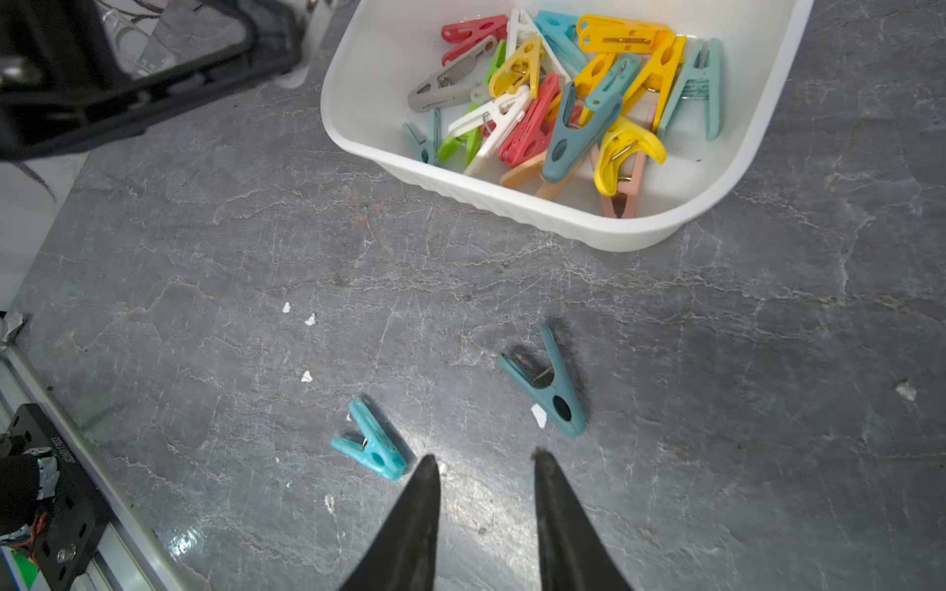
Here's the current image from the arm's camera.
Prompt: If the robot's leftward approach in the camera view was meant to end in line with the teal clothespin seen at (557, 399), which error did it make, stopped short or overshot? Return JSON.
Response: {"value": "overshot"}

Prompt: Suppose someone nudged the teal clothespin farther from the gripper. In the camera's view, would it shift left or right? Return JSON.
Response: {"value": "right"}

